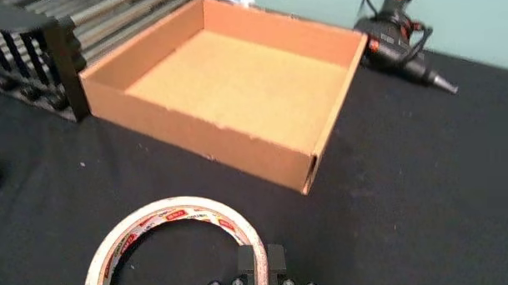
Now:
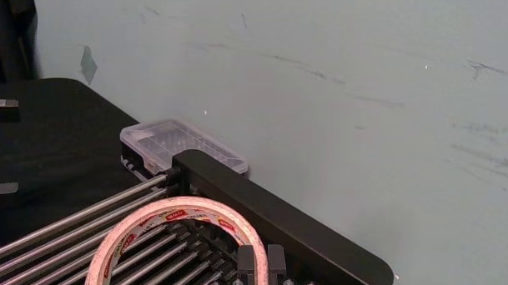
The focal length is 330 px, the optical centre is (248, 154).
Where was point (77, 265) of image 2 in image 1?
[15, 0]
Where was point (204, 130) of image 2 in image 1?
out of view
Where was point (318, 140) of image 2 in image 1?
out of view
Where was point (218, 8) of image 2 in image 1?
out of view
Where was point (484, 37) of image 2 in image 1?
out of view
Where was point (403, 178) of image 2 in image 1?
out of view
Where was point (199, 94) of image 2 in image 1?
out of view
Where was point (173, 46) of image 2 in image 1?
out of view
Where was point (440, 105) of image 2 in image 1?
out of view
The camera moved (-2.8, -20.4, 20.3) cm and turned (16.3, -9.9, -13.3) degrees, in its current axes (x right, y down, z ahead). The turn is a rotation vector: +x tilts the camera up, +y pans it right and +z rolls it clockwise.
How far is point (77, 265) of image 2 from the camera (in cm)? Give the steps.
Same point in image 1: (15, 0)
Lens distortion: small
Without the rotation = (15, 0) rotated by (-16.3, 9.9, 13.3) degrees = (132, 77)
Disparity in y = 77 - 265 = -188 px
Pixels from centre = 77 - 154 = -77 px
Depth = (focal length * move down - pixels from centre * move ahead) / disparity = (330 * (-20.4) - (-77) * 20.3) / (-188) = (-6732 - (-1563.1)) / (-188) = -5168.9 / (-188) = 27.5 cm
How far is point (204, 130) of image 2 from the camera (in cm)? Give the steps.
Same point in image 1: out of view, so can't triangulate
Depth ≈ 45.6 cm
